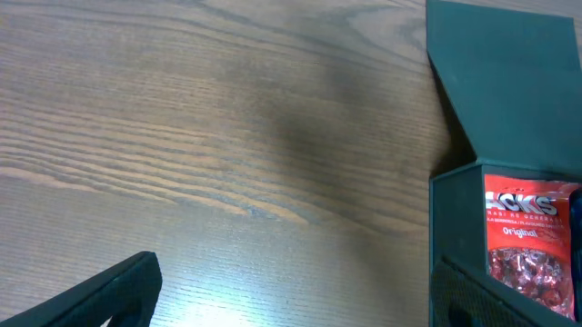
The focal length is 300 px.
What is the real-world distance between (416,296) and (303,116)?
0.727 ft

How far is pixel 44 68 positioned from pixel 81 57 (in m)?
0.040

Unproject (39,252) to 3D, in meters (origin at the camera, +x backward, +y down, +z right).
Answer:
(-0.281, 0.086, -0.244)

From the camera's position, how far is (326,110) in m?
0.337

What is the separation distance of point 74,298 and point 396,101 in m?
0.345

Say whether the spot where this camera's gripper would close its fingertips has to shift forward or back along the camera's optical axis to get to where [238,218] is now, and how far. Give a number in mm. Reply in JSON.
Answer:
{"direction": "forward", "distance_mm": 207}

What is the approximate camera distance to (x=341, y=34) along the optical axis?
36.3 centimetres

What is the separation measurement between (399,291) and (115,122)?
34.7cm

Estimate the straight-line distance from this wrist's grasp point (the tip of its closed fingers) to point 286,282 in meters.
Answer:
0.212

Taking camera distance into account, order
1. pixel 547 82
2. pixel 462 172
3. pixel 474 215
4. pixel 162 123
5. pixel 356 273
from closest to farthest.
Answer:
pixel 474 215 → pixel 462 172 → pixel 356 273 → pixel 162 123 → pixel 547 82

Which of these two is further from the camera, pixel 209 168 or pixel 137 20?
pixel 137 20

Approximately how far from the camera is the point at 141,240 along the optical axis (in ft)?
0.953

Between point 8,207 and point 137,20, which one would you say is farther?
point 137,20

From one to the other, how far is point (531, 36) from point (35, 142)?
0.602 metres

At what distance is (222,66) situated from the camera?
341mm

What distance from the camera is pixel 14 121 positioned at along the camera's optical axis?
309 mm

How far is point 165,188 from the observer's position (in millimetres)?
304

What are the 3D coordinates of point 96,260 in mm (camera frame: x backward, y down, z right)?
(-283, 93, -190)

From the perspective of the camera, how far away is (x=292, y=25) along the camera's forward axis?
0.361 meters

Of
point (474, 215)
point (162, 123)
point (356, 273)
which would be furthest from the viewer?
point (162, 123)

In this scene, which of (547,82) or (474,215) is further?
(547,82)

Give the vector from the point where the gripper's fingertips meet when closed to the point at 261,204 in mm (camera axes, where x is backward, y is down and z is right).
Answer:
(-212, 9, -32)

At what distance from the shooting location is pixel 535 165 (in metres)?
0.248

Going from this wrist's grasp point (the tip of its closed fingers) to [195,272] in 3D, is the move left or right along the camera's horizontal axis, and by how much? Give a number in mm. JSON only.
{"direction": "left", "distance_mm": 95}

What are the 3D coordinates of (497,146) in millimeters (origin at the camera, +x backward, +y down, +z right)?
(-257, -15, 180)

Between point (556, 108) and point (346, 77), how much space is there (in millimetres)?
222

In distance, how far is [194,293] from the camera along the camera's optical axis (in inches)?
11.12
